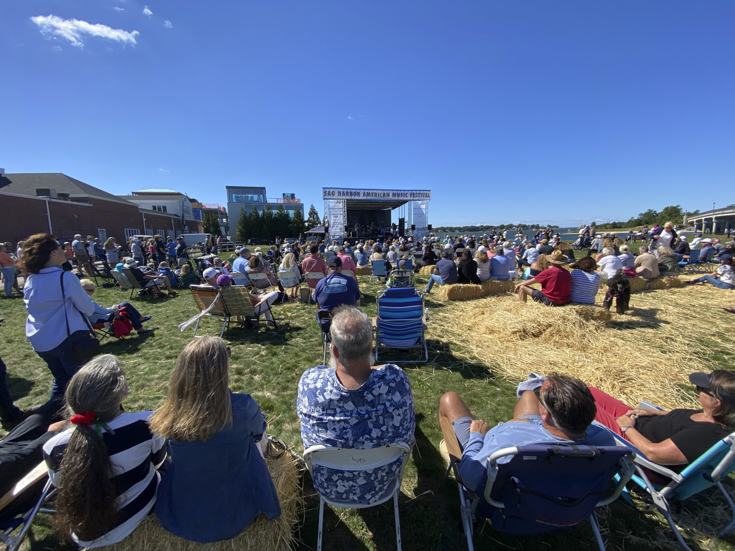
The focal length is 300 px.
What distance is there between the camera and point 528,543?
6.27 feet

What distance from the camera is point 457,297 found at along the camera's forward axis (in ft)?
25.3

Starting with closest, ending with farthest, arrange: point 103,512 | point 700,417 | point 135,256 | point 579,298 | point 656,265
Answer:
point 103,512, point 700,417, point 579,298, point 656,265, point 135,256

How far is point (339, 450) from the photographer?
1.59 meters

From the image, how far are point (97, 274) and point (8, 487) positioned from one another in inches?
525

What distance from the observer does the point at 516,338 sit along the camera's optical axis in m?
4.88

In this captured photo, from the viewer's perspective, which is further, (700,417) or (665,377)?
(665,377)

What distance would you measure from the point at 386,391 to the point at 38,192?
35.4m

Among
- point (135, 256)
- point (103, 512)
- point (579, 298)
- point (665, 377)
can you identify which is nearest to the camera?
point (103, 512)

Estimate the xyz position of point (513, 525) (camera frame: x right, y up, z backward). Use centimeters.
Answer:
(82, -140, -167)

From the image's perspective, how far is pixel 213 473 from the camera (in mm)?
1501

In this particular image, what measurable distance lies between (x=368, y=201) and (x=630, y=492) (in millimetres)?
27140

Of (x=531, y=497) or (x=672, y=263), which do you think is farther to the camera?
(x=672, y=263)

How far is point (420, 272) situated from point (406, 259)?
1.76 metres

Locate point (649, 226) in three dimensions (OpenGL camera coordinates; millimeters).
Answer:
(41360, 7220, -43625)

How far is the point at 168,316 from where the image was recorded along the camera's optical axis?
266 inches

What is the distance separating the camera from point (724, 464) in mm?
1645

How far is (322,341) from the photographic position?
5.07 meters

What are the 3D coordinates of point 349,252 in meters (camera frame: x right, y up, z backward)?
(-0.85, 1.07, -14.16)

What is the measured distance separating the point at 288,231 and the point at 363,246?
32.9m

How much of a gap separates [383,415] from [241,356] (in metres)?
3.67

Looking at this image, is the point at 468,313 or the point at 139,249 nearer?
the point at 468,313

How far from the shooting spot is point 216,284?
5.96 m
